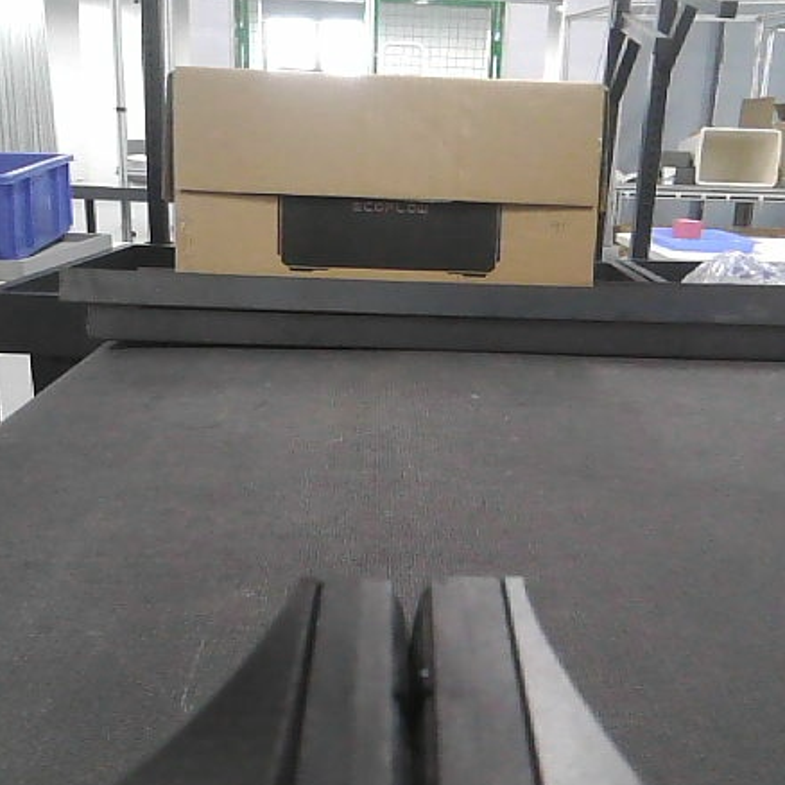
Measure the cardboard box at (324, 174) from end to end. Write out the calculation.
Real span ≈ 43.9 cm
Edge pixels: (175, 169), (599, 186)
Span in the image = √((599 - 175)² + (186 - 169)²) = 424 px
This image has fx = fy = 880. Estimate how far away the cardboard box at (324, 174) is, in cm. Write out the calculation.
Depth = focal length × real span / span in the image = 880 × 43.9 / 424 = 91.1 cm
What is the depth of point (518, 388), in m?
0.841
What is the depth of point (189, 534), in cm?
52.4
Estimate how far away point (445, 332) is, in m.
0.953
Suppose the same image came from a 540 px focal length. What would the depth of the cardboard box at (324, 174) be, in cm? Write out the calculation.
Depth = focal length × real span / span in the image = 540 × 43.9 / 424 = 55.9 cm
